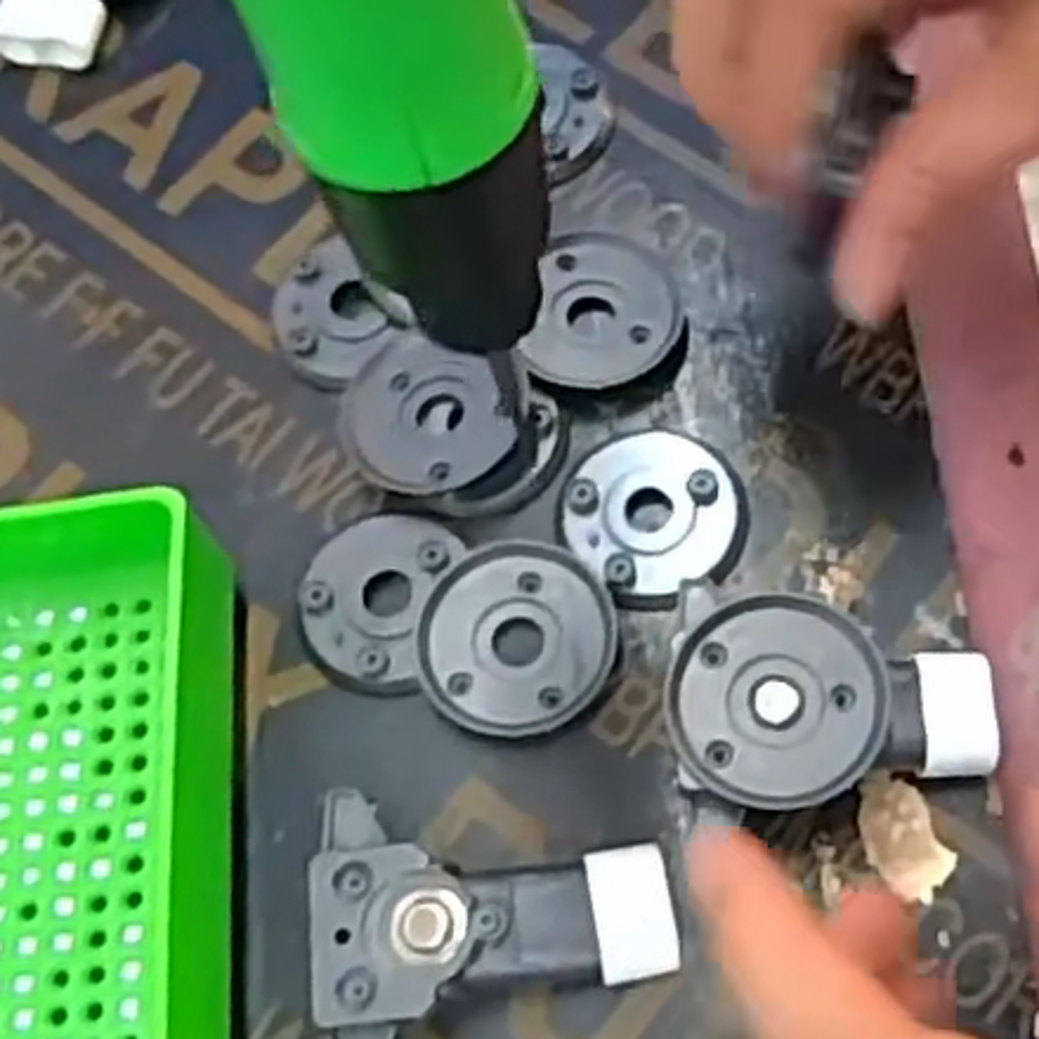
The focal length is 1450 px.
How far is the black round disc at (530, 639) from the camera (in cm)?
31.3
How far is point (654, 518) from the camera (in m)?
0.320
